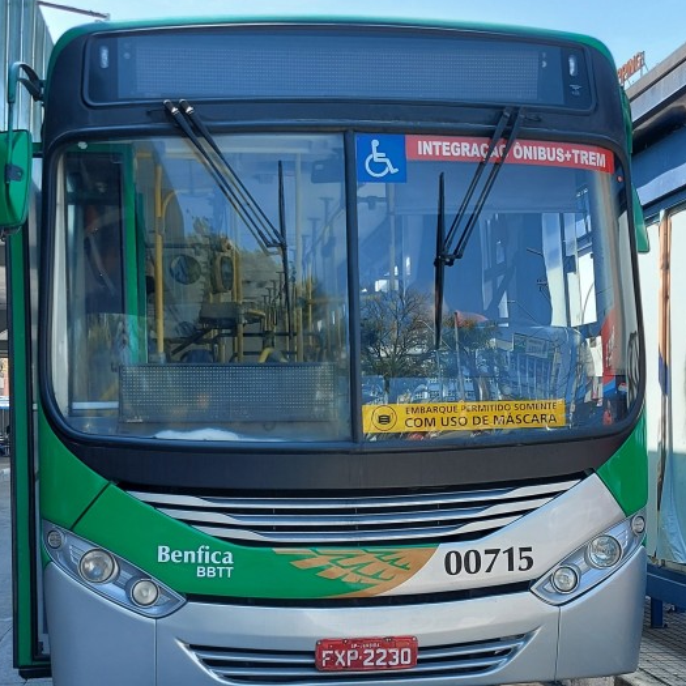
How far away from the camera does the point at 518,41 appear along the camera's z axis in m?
5.39

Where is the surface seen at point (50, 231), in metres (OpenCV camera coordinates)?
(-1.28, -0.48, 5.02)

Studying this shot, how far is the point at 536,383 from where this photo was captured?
505cm

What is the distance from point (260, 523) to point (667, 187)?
483 centimetres

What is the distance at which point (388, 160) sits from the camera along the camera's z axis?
505cm

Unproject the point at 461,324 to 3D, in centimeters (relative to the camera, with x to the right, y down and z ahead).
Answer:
(52, -8, 503)

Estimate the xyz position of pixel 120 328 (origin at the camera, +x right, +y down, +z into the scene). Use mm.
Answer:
(-954, -62, 4946)

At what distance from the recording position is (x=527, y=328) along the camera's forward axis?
5125mm

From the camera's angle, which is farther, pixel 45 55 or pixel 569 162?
pixel 45 55

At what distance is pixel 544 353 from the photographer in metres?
5.12

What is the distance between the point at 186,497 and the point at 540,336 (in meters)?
1.71

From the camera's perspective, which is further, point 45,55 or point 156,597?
point 45,55

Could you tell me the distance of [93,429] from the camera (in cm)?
482

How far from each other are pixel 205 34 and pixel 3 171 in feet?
3.64

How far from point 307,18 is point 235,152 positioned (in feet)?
2.54

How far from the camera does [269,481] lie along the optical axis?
4.67 metres

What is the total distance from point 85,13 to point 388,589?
46.7ft

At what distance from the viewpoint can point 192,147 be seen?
500 cm

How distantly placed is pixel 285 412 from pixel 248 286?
0.57 m

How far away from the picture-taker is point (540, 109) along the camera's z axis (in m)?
5.27
